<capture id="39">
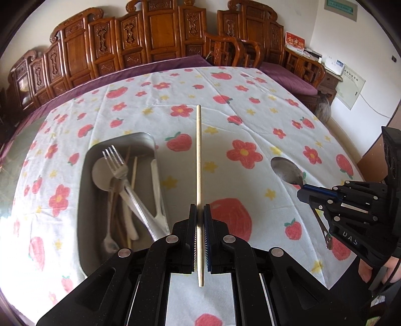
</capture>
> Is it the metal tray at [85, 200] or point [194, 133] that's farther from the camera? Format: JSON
{"estimate": "point [194, 133]"}
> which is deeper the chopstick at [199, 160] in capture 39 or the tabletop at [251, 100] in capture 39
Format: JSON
{"estimate": "tabletop"}
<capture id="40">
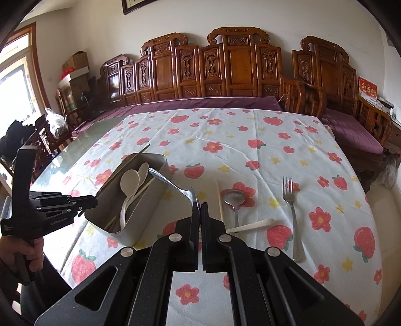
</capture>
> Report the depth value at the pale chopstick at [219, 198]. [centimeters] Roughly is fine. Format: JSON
{"estimate_cm": 30}
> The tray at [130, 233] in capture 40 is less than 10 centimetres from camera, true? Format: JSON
{"estimate": false}
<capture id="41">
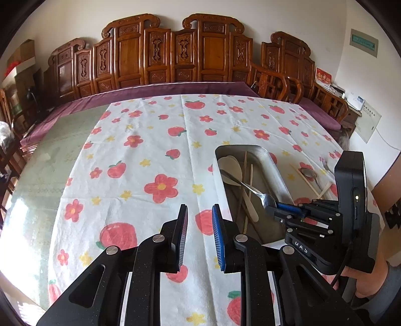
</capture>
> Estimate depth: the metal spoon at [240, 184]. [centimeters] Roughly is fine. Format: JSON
{"estimate_cm": 31}
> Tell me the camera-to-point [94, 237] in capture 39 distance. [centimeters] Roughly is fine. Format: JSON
{"estimate_cm": 17}
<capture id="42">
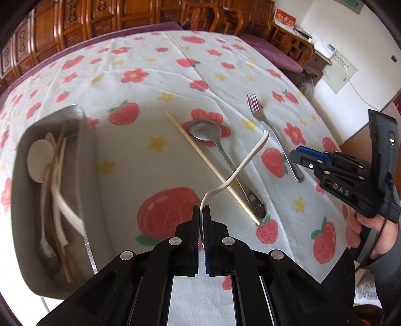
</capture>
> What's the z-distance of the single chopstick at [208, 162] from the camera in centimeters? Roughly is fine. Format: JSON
{"estimate_cm": 19}
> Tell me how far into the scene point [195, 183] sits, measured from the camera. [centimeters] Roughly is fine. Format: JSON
{"estimate_cm": 18}
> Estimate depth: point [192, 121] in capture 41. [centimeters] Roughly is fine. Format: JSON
{"estimate_cm": 48}
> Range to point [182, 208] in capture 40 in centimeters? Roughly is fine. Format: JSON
{"estimate_cm": 30}
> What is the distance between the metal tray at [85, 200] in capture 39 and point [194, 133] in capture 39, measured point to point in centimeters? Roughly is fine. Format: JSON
{"estimate_cm": 24}
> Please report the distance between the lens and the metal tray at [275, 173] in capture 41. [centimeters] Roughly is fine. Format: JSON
{"estimate_cm": 28}
